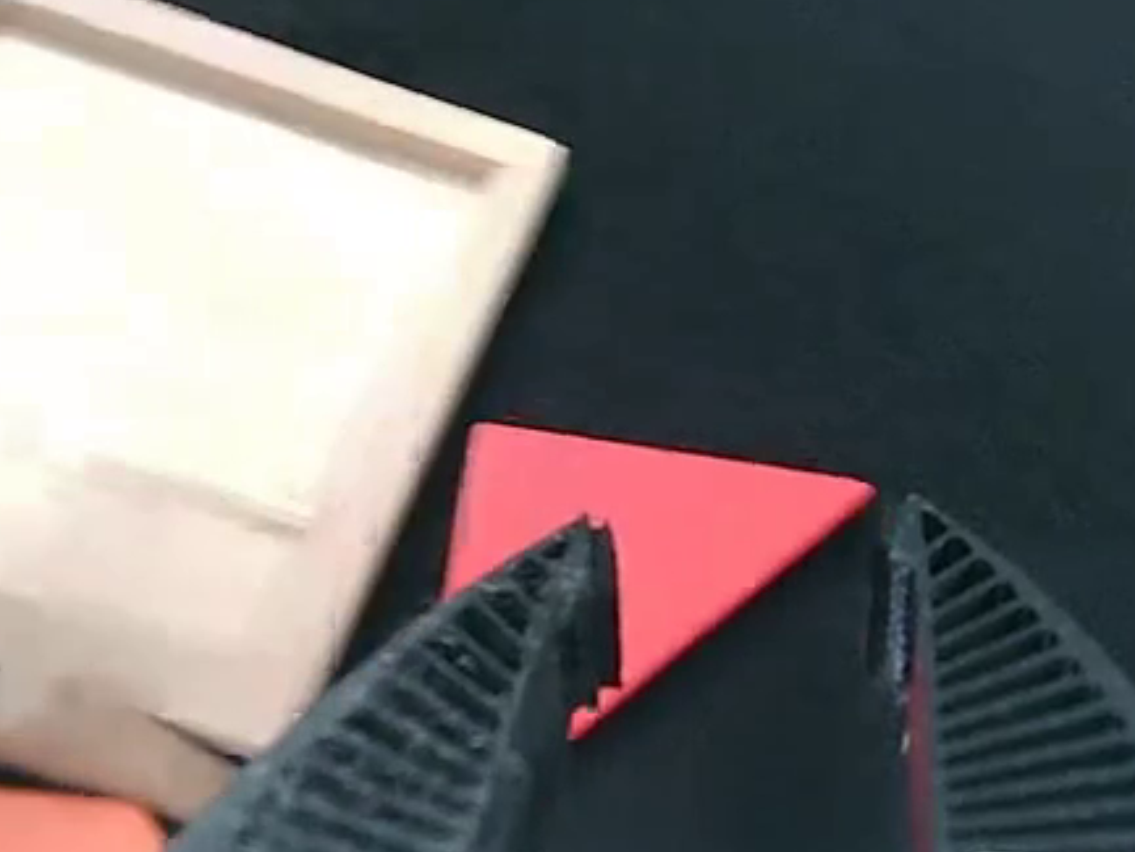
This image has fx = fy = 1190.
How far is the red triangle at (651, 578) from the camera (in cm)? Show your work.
Physical size: about 4.0 cm
Edges: (633, 696), (671, 450)
Size in pixels = sqrt((671 - 633)^2 + (696 - 450)^2) = 249 px
Depth = focal length * physical size / size in pixels = 1190 * 4.0 / 249 = 19.1 cm
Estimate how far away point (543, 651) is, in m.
0.111
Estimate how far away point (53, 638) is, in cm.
16.3
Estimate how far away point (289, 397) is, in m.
0.194
